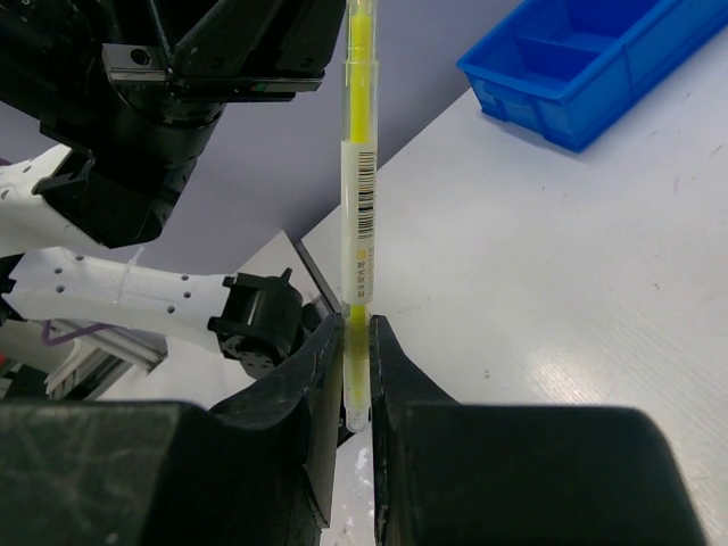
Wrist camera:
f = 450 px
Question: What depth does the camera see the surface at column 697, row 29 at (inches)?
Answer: 18.4 inches

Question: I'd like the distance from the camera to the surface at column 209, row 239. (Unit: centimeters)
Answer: 69.3 centimeters

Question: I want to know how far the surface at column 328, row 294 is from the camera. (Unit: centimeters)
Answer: 59.4 centimeters

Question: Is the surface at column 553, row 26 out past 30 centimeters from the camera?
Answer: yes

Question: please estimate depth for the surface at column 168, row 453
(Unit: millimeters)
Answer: 34 millimeters

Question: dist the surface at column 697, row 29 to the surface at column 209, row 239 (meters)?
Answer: 0.672 meters

